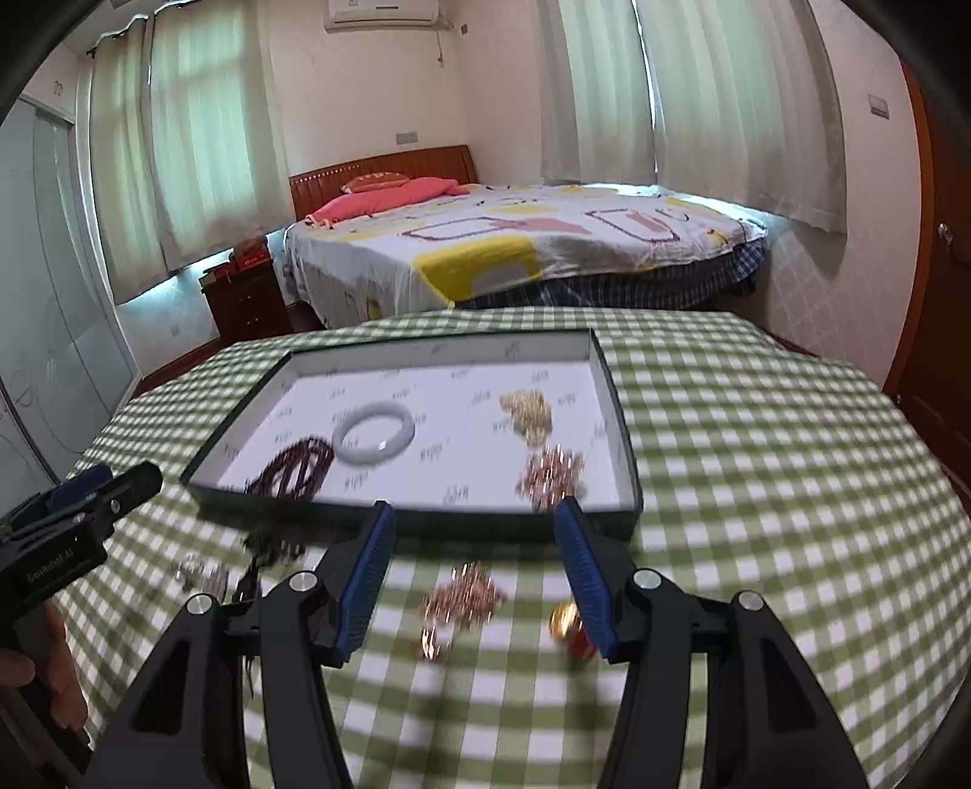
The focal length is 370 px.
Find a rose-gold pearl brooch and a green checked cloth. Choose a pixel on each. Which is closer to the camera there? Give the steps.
Rose-gold pearl brooch: at (551, 477), depth ≈ 22.2 cm
Green checked cloth: at (787, 480), depth ≈ 19.6 cm
Compare the depths: 19.6 < 22.2
Answer: green checked cloth
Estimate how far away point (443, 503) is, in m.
0.233
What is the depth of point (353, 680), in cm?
14.5
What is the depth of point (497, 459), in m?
0.259
